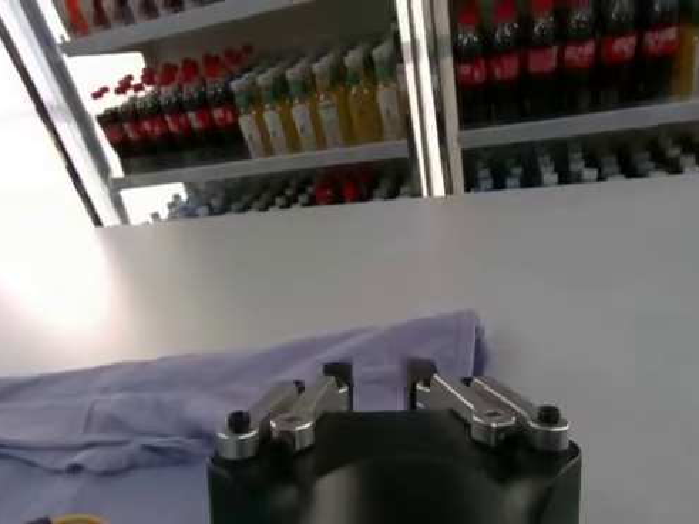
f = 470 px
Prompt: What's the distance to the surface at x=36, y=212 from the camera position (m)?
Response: Approx. 2.490 m

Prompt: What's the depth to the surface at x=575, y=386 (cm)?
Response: Approx. 29.4 cm

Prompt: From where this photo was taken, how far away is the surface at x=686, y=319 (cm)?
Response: Approx. 32.0 cm

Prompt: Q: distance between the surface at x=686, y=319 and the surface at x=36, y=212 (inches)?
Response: Approx. 113.0 in

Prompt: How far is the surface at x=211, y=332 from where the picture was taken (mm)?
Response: Approx. 441 mm

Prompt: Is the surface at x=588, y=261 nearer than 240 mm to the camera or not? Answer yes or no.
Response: No

